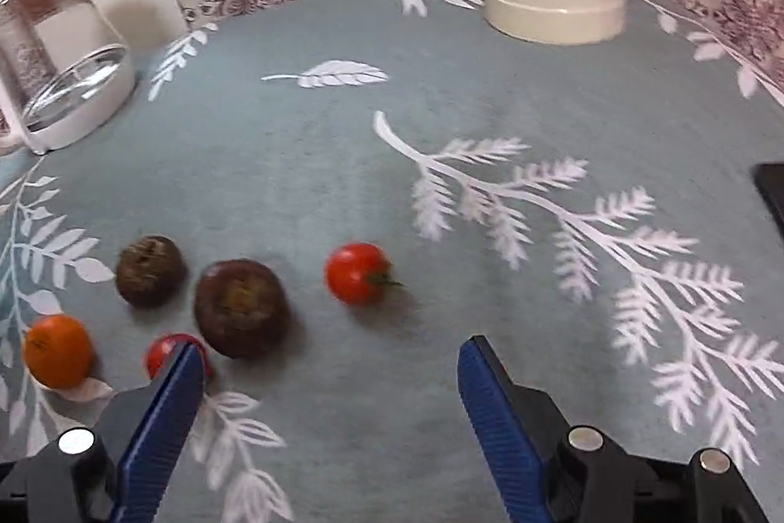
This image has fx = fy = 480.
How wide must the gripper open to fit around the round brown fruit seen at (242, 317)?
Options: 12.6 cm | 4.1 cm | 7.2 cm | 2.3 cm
4.1 cm
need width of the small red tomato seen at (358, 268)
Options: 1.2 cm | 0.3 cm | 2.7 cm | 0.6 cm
2.7 cm
